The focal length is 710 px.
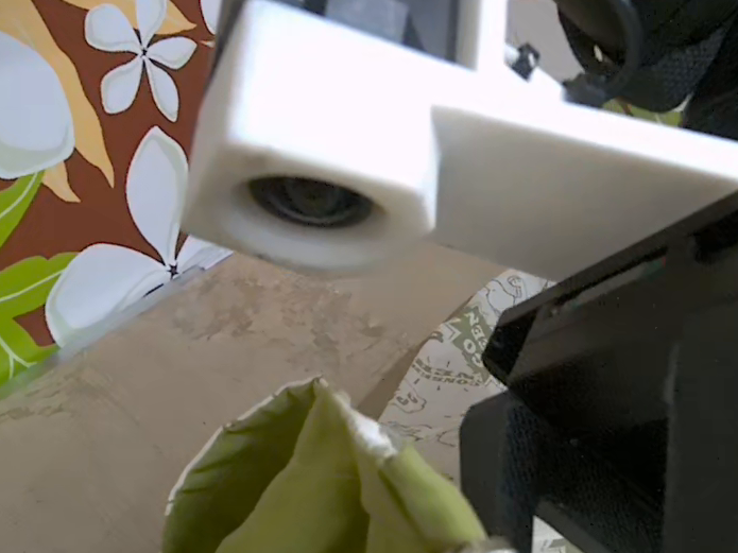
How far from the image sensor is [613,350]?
117mm

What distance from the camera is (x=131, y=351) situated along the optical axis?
1.731 ft

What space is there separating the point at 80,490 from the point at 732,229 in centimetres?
39.6

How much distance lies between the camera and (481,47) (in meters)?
0.103

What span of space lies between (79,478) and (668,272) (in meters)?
0.393

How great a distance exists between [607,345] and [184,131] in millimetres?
560

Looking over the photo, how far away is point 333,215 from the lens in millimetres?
108

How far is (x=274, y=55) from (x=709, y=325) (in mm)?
68

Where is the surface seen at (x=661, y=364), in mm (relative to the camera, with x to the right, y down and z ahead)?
(49, 14, 112)

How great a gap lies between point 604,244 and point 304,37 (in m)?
0.065

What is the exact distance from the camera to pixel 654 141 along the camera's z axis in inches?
4.14

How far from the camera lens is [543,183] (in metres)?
0.111

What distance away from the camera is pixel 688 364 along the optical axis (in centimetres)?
9.8

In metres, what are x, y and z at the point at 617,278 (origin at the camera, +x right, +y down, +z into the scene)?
(0.047, 0.001, 0.128)

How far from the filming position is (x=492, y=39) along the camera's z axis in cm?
10.4

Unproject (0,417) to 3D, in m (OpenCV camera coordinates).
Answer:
(-0.218, 0.083, 0.475)

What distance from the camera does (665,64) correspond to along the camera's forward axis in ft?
0.520
